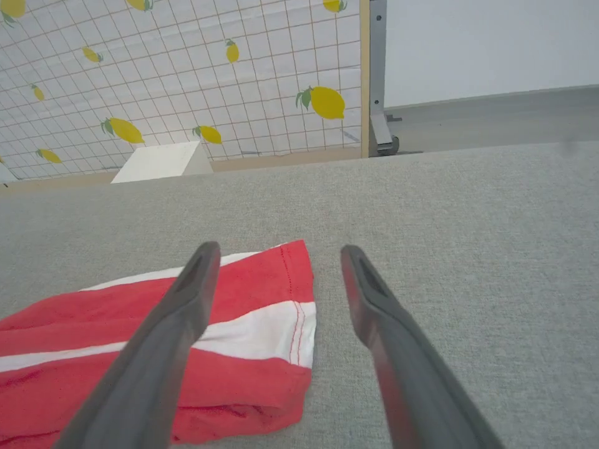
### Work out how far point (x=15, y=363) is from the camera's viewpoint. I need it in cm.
The camera is 17.6cm from point (x=15, y=363).

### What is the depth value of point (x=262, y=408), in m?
0.156m or so.

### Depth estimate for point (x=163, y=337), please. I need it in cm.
Somewhere near 6.7cm.

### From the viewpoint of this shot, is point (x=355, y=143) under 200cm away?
yes

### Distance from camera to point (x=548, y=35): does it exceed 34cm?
yes

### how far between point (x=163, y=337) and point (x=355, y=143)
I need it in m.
approx 0.836m

